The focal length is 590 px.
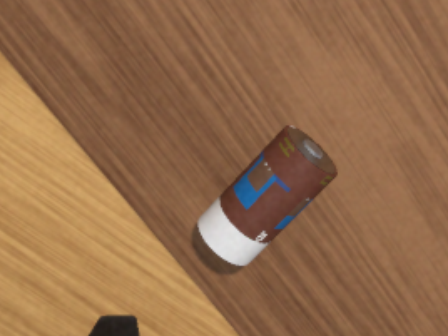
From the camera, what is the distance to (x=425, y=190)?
0.222 metres

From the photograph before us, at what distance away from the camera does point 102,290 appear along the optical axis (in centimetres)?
26.8

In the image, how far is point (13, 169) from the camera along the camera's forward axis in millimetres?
254

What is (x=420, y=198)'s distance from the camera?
224 mm

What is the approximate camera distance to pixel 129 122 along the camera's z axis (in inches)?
9.29

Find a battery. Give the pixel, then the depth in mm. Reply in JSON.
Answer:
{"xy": [266, 196], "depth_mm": 208}

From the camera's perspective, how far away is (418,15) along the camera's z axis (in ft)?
0.658
